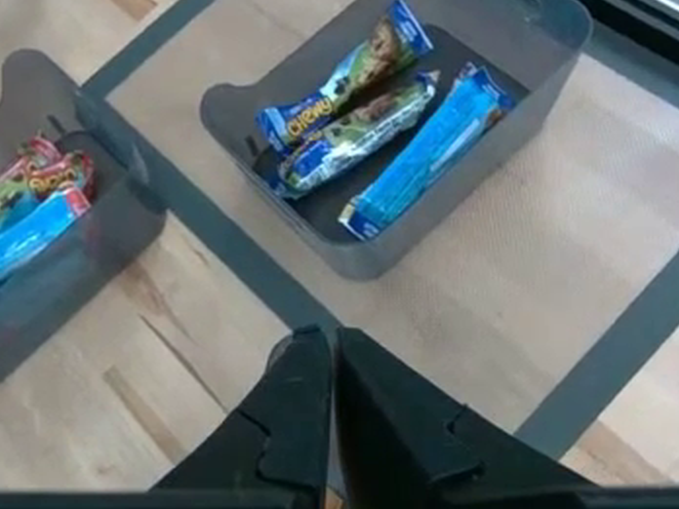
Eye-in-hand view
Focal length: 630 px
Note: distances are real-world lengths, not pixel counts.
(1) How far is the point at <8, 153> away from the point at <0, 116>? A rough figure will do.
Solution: 3 centimeters.
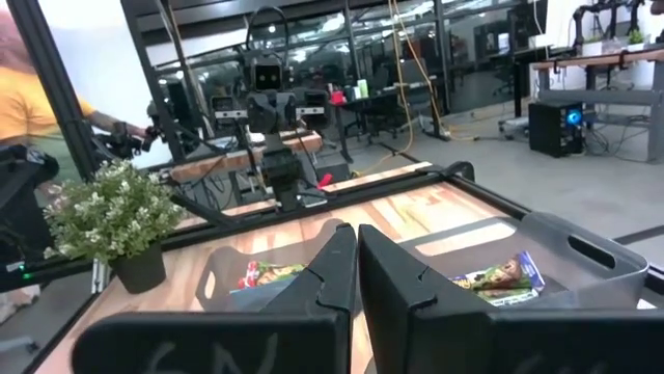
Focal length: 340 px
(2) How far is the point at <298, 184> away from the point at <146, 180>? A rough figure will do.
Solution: 33 centimeters.
